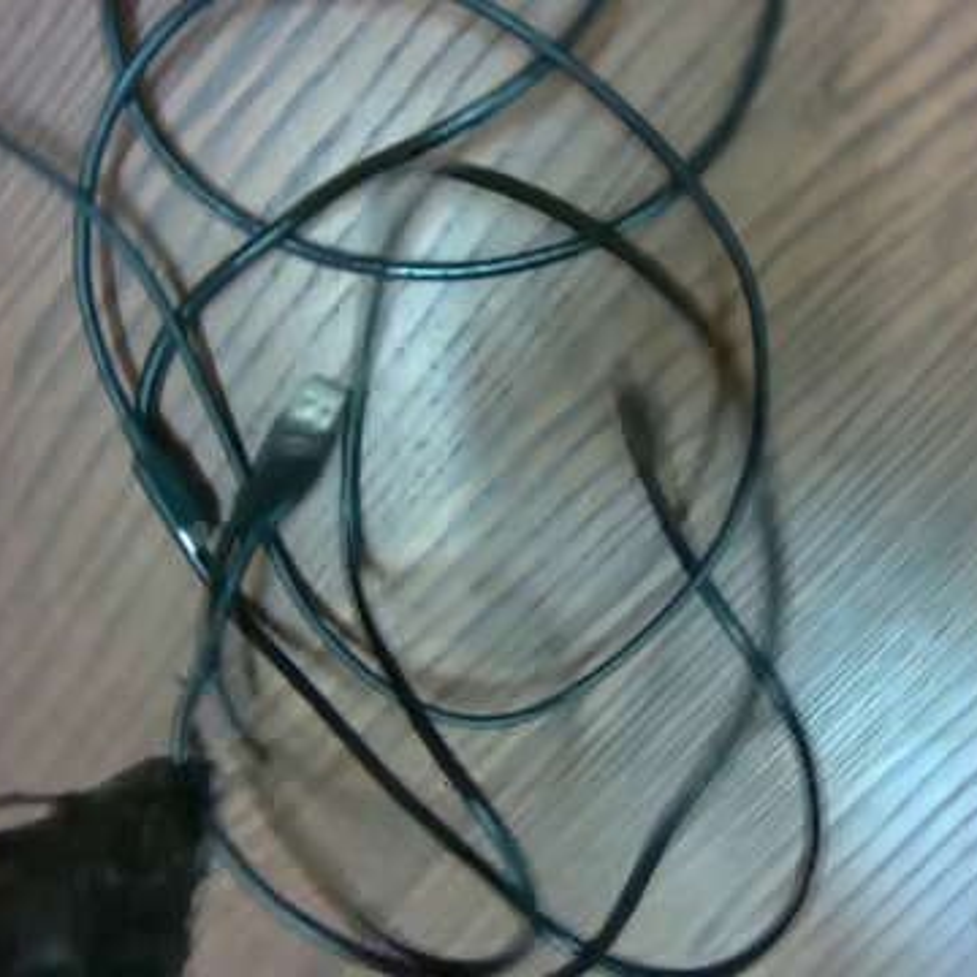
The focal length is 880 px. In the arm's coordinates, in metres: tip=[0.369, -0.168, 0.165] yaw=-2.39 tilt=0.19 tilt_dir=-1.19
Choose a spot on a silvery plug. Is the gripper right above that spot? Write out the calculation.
Silvery plug: pixel (305, 422)
Spot straight below the gripper: (578, 457)
Gap right in the picture ≈ -0.078 m
Gap up in the picture ≈ 0.012 m
Picture right, in the arm's axes = (cos(yaw), sin(yaw)) = (cos(-2.39), sin(-2.39)) = (-0.731, -0.683)
Picture up, in the arm's axes = (-sin(yaw), cos(yaw)) = (0.683, -0.731)
Move = gap right × picture right + gap up × picture up = -0.078 × (-0.731, -0.683) + 0.012 × (0.683, -0.731) = (0.065, 0.045) m
Target = tip + move = (0.369, -0.168) + (0.065, 0.045) = (0.434, -0.123) m
Distance to move = √(0.065² + 0.045²) = 0.079 m
Lined up (within 0.02 m)? 0.079 ≥ 0.02, so no
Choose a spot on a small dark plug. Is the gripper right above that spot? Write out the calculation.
Small dark plug: pixel (636, 422)
Spot straight below the gripper: (578, 457)
Gap right in the picture ≈ 0.017 m
Gap up in the picture ≈ 0.010 m
Picture right, in the arm's axes = (cos(yaw), sin(yaw)) = (cos(-2.39), sin(-2.39)) = (-0.731, -0.683)
Picture up, in the arm's axes = (-sin(yaw), cos(yaw)) = (0.683, -0.731)
Move = gap right × picture right + gap up × picture up = 0.017 × (-0.731, -0.683) + 0.010 × (0.683, -0.731) = (-0.006, -0.019) m
Target = tip + move = (0.369, -0.168) + (-0.006, -0.019) = (0.363, -0.187) m
Distance to move = √((-0.006)² + (-0.019)²) = 0.01992 m
Lined up (within 0.02 m)? 0.01992 < 0.02, so yes
